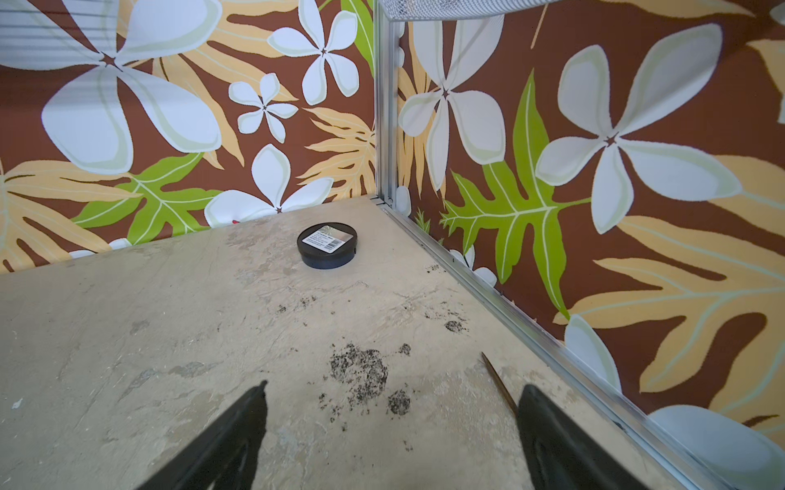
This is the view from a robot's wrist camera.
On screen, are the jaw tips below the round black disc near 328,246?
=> yes
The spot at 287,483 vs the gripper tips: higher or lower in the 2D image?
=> lower
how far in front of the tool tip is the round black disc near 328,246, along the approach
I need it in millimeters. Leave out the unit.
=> 268
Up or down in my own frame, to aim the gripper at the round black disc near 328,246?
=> down
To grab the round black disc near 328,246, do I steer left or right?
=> left
